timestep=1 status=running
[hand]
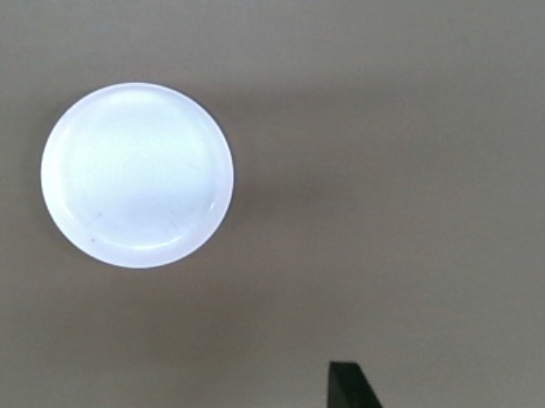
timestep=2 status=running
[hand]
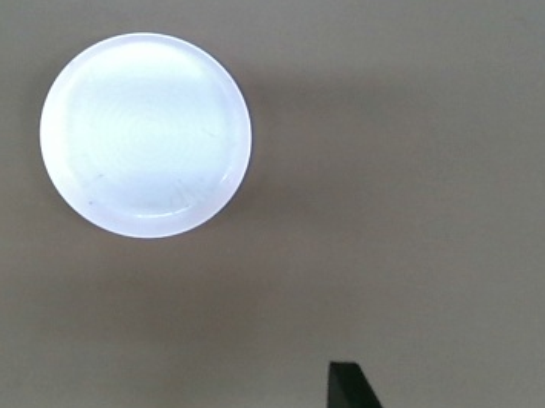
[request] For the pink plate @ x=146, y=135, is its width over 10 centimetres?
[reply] yes
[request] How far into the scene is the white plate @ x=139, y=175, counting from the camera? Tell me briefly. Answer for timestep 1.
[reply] Seen from the camera, the white plate @ x=139, y=175 lies at a depth of 58.5 centimetres.
